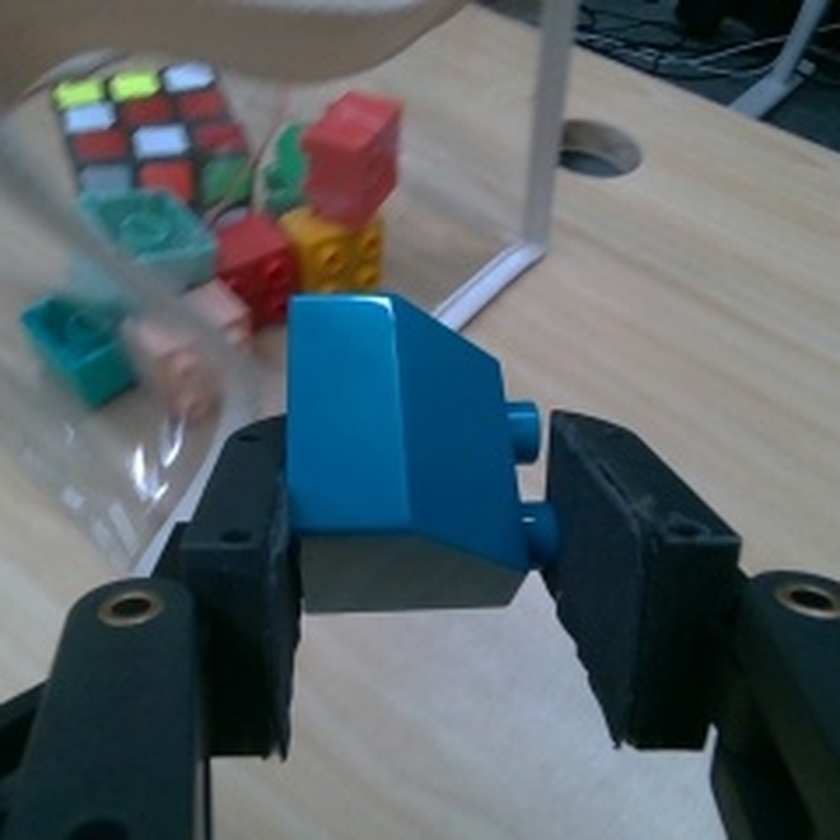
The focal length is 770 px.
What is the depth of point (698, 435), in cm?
25.1
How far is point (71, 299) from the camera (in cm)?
23.5
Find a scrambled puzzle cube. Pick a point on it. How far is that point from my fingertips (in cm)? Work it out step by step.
Where the fingertips would meet: at (423, 465), depth: about 11.2 cm
Scrambled puzzle cube: at (155, 134), depth: about 23.8 cm
Ahead = object depth - fingertip depth = 23.8 - 11.2 = 12.6 cm
Right of the fingertips: about -7.4 cm
Down from the fingertips: about -9.6 cm
Distance = sqrt(ahead^2 + right^2 + down^2) = sqrt(12.6^2 + (-7.4)^2 + (-9.6)^2) = 17.5 cm
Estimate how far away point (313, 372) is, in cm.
9.0
